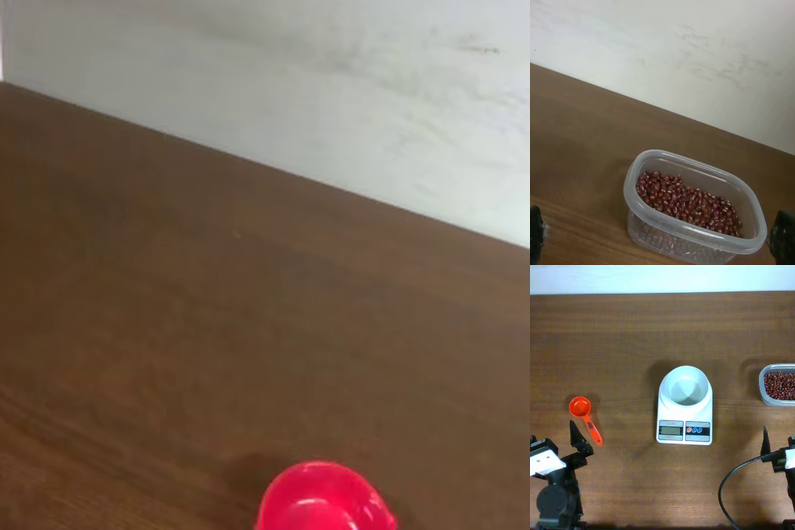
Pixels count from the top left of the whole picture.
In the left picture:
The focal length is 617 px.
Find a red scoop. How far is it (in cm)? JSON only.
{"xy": [326, 519], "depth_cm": 28.0}
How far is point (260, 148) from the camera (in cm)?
65.8
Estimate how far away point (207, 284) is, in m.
0.44
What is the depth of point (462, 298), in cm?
49.7
